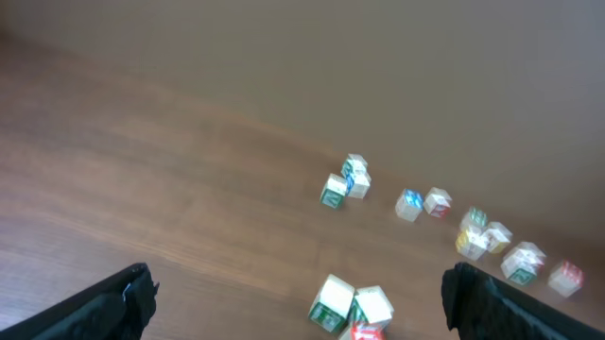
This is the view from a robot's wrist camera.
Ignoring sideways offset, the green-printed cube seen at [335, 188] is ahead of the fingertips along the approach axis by thirty-two centimetres.
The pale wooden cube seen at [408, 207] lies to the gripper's right.
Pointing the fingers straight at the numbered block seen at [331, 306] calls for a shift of three centimetres right and sixteen centimetres down.
